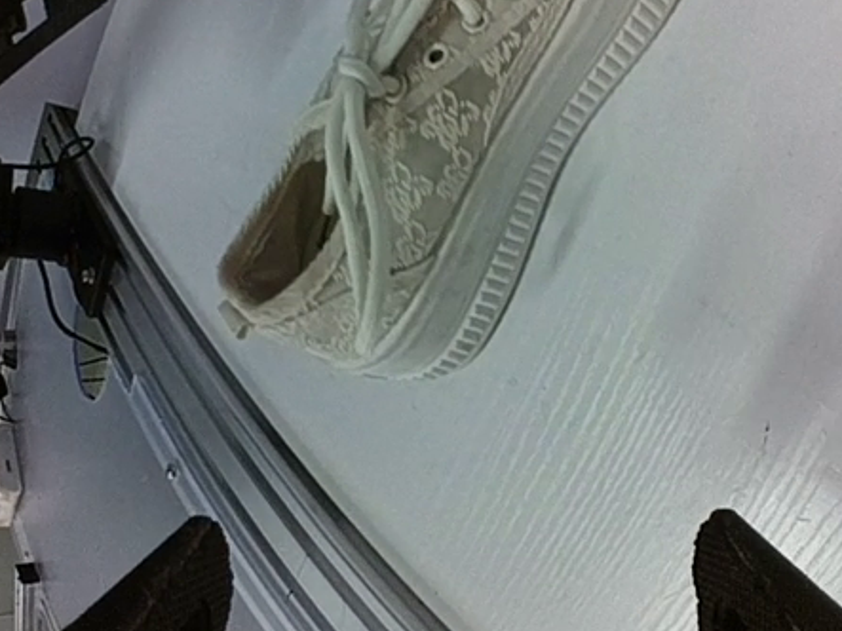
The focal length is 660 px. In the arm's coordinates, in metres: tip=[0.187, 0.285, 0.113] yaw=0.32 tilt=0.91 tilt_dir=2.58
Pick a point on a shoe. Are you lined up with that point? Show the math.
Shoe: at (497, 27)
Going straight down, the gripper lands at: (714, 444)
Gap right in the picture ≈ -0.038 m
Gap up in the picture ≈ 0.123 m
Picture right, in the arm's axes = (cos(yaw), sin(yaw)) = (cos(0.32), sin(0.32)) = (0.949, 0.315)
Picture up, in the arm's axes = (-sin(yaw), cos(yaw)) = (-0.315, 0.949)
Move = gap right · picture right + gap up · picture up = -0.038 · (0.949, 0.315) + 0.123 · (-0.315, 0.949) = (-0.075, 0.105) m
Target = tip + move = (0.187, 0.285) + (-0.075, 0.105) = (0.112, 0.390) m
Distance to move = √((-0.075)² + 0.105²) = 0.129 m
Lined up (within 0.02 m)? 0.129 ≥ 0.02, so no
